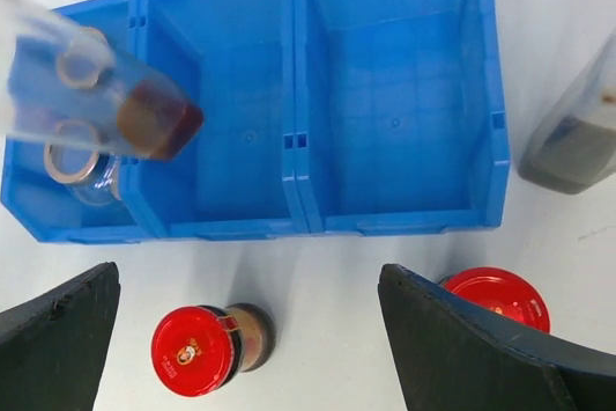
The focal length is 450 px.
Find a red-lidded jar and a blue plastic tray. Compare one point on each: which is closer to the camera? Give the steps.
Red-lidded jar: at (203, 345), depth ≈ 33.2 cm
Blue plastic tray: at (340, 65), depth ≈ 46.9 cm
Comparison: 33.2 < 46.9
Closer: red-lidded jar
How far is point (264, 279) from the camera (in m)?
0.464
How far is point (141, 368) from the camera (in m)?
0.495
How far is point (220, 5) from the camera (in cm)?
43.8
